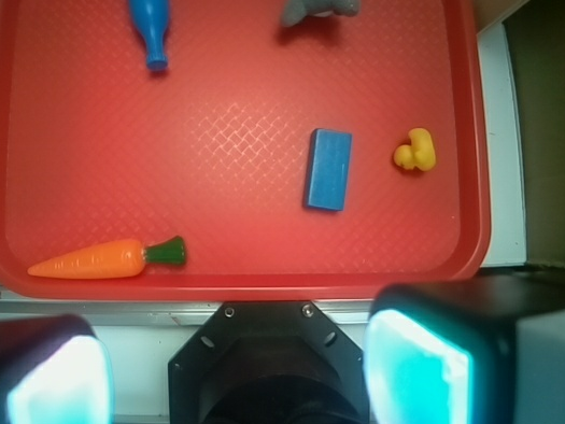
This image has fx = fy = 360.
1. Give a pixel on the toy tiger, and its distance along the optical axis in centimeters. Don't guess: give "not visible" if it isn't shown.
not visible
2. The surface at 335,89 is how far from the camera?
about 31.2 centimeters
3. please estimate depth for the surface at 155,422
about 28.0 centimeters
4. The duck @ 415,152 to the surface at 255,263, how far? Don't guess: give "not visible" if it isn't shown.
about 16.2 centimeters
